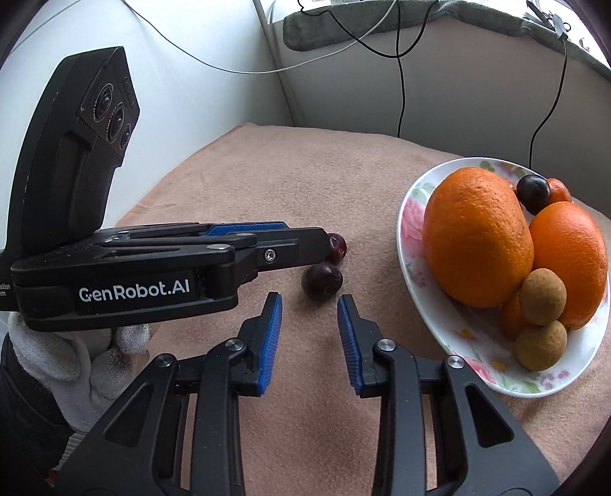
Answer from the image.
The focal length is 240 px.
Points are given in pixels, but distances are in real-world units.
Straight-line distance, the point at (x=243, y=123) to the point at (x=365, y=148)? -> 27.1cm
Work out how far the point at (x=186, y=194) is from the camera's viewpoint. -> 28.1cm
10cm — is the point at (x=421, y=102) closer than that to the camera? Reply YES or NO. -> NO
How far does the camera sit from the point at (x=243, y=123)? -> 39.5cm
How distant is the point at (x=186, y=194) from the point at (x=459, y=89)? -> 41.9cm
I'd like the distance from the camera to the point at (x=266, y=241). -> 10.3cm
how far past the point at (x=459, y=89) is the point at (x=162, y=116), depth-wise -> 3.9cm
